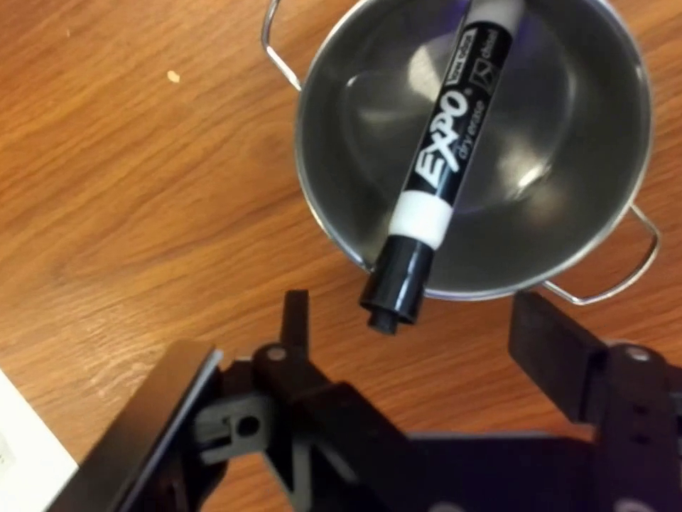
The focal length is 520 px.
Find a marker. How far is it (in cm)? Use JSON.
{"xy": [447, 143], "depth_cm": 16.0}
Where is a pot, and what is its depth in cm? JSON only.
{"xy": [582, 150], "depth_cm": 18.5}
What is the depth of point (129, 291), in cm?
27.4
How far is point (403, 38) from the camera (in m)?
0.20
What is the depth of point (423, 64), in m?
0.21
